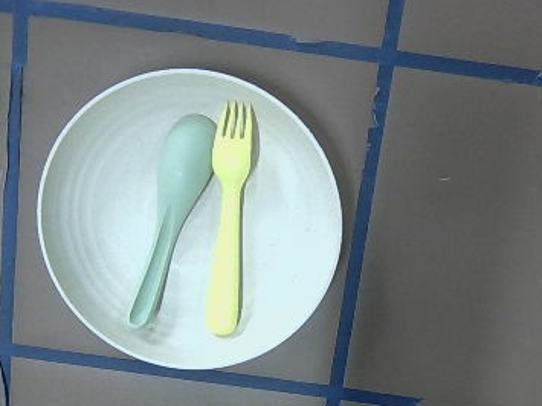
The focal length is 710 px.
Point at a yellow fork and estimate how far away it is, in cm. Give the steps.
Location: (235, 127)
Edge pixels: (218, 335), (236, 102)
Span in pixels = sqrt((236 - 218)**2 + (335 - 102)**2) = 234 px
Actual span ~ 15.8 cm
Distance from the camera = focal length * actual span / span in pixels = 710 * 15.8 / 234 = 47.9 cm
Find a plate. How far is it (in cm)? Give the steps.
Location: (96, 193)
Edge pixels: (38, 219), (341, 219)
Span in pixels = 341 - 38 = 303 px
Actual span ~ 20.0 cm
Distance from the camera = focal length * actual span / span in pixels = 710 * 20.0 / 303 = 46.9 cm
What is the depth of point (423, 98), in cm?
47.0
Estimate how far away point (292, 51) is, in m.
0.465
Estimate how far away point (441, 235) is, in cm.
49.0
